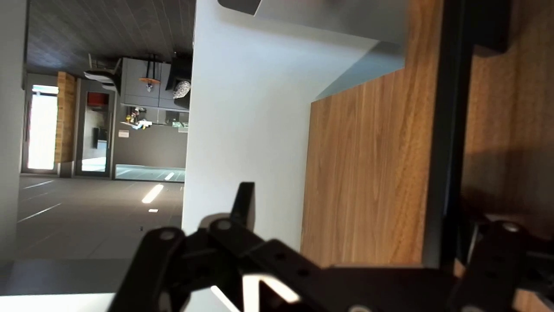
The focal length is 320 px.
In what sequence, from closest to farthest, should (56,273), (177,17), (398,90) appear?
(398,90) → (56,273) → (177,17)

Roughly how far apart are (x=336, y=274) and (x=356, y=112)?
1.781 feet

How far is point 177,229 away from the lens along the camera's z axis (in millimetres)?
111

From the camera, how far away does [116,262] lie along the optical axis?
2.155 metres

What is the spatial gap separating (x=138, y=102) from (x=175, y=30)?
2.136 m

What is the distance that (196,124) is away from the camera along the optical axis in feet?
2.621

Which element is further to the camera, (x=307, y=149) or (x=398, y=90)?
(x=307, y=149)

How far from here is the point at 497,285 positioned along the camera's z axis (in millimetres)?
79

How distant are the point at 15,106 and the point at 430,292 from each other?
262.7 centimetres

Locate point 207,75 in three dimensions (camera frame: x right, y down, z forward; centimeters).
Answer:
(-18.1, -20.7, 80.2)

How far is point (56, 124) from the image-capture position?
686.9 centimetres

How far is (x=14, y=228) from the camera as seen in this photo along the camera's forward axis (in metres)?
2.096

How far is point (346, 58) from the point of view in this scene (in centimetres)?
87.2

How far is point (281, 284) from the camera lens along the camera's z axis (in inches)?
3.20

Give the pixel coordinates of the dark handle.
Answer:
(448, 129)

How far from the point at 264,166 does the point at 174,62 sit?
550.3 cm

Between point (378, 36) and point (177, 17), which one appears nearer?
point (378, 36)

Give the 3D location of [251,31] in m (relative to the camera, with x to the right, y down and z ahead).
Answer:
(-0.071, -0.324, 0.821)
